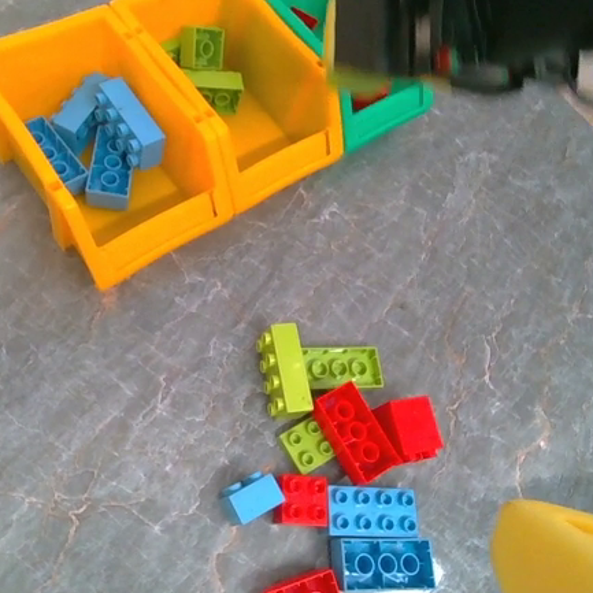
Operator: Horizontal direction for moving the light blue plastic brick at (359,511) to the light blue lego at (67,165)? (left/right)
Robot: Left.
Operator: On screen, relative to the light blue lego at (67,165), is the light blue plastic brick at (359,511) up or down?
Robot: Down.
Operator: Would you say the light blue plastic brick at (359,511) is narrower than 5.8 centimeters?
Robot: Yes.
